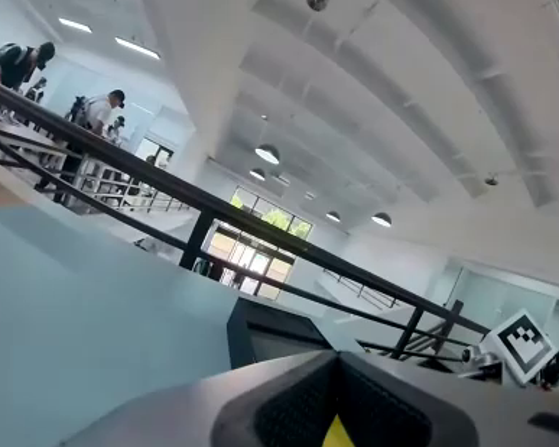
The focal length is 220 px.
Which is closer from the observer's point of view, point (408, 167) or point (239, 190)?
point (408, 167)

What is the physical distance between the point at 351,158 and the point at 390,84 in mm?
2156

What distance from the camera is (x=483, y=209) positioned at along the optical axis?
3.434 m

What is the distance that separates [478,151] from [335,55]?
9.069 ft

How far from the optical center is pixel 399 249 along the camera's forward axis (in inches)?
202.21

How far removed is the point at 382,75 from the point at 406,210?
12.116 feet

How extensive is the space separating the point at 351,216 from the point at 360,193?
78.3 cm

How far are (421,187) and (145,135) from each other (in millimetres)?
6249

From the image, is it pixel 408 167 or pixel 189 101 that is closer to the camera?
pixel 189 101

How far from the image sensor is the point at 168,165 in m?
4.652

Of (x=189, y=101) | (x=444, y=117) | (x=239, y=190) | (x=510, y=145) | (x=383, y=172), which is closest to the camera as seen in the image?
(x=510, y=145)

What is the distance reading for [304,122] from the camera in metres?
4.563

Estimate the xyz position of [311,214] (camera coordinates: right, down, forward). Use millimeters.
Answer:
(952, -274, 6623)

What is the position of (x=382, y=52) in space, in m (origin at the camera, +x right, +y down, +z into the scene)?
(1.231, -2.383, 2.390)

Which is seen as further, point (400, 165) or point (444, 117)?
point (400, 165)

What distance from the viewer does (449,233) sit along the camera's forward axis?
396.9 centimetres

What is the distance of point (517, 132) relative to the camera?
1815 mm

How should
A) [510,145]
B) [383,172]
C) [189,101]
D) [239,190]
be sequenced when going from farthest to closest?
[239,190] > [383,172] > [189,101] > [510,145]

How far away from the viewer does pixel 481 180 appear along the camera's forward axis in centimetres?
311.6

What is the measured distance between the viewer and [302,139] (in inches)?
195.78

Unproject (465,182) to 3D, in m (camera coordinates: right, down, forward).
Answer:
(3.676, -0.953, 3.383)

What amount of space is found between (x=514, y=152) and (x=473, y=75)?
4.487 feet

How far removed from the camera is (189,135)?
4.732 metres
